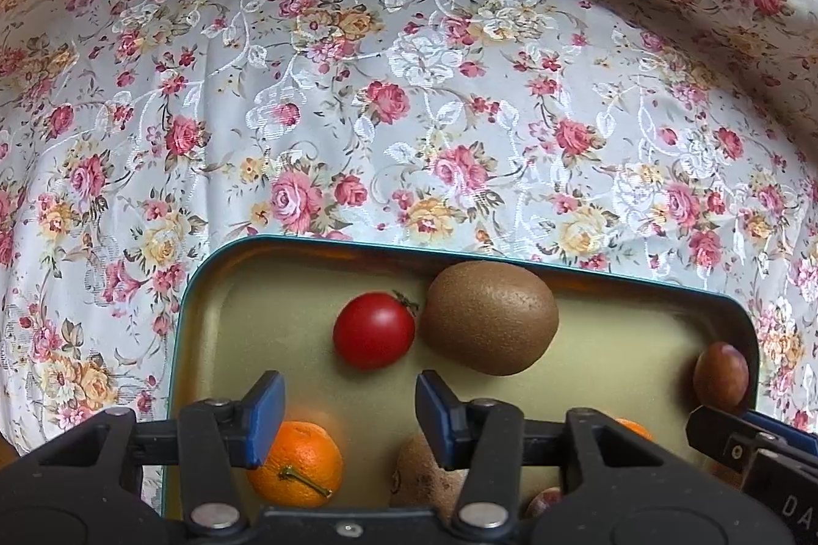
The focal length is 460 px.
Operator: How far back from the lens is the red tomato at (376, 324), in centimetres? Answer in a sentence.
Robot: In this image, the depth of the red tomato at (376, 324) is roughly 19.3 centimetres.
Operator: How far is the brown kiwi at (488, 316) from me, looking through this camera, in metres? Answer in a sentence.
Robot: From where the picture was taken, the brown kiwi at (488, 316) is about 0.176 metres away.
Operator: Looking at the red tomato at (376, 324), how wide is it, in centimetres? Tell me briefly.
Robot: Measured across, the red tomato at (376, 324) comes to 3.7 centimetres.
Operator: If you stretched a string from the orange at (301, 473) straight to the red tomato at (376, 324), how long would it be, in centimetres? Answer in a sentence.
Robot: Taking depth into account, the orange at (301, 473) and the red tomato at (376, 324) are 7.3 centimetres apart.
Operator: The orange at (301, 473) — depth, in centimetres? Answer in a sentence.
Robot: Measured from the camera, the orange at (301, 473) is 18.3 centimetres away.
